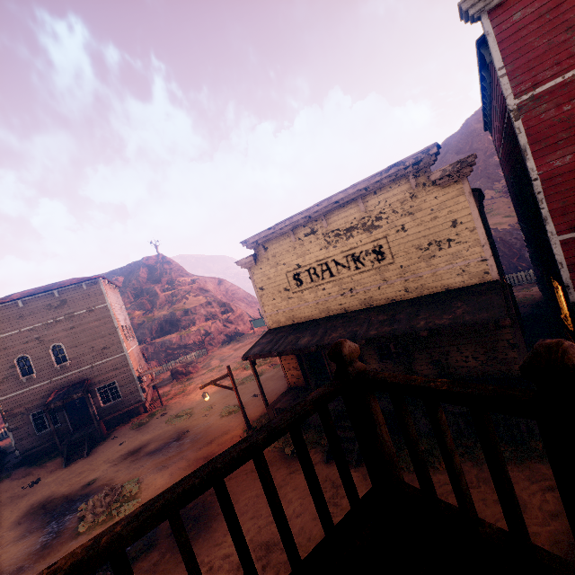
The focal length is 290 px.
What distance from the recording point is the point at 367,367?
12.3m

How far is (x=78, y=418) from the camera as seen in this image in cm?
2425

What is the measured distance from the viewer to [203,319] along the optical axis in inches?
1795

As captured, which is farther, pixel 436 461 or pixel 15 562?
pixel 15 562

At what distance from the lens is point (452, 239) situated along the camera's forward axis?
9.51m

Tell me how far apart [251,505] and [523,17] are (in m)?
16.0

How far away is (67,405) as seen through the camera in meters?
26.3

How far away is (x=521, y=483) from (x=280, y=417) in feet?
28.8

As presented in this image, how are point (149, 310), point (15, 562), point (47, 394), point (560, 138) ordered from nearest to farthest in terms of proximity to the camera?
point (560, 138) → point (15, 562) → point (47, 394) → point (149, 310)

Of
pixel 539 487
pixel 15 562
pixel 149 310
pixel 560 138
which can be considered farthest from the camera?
pixel 149 310

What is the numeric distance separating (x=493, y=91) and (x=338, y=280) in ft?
28.5

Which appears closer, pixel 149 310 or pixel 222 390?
pixel 222 390

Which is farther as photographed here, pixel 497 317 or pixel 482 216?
pixel 482 216

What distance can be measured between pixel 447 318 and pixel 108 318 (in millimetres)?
22899

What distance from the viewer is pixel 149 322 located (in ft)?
150

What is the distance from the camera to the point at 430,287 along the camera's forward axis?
10.2 m

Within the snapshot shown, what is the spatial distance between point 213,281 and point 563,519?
211 ft

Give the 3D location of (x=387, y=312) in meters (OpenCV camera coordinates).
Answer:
(3.66, 0.90, 10.52)

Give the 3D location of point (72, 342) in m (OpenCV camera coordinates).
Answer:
(-15.71, 4.03, 20.98)

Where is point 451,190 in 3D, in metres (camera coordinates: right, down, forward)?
(5.26, -3.13, 9.23)

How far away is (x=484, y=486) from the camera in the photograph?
7121 mm

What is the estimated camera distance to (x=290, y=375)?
14977mm

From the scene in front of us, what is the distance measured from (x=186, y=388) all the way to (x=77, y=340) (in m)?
9.28
